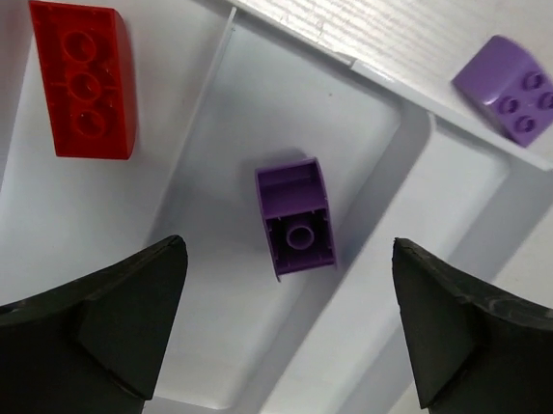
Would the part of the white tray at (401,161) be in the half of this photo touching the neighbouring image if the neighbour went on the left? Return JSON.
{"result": "no"}
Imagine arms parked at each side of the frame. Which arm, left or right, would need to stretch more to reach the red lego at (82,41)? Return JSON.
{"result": "right"}
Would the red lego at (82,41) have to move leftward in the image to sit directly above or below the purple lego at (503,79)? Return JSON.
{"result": "no"}
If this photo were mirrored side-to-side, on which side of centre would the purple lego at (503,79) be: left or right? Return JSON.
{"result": "left"}
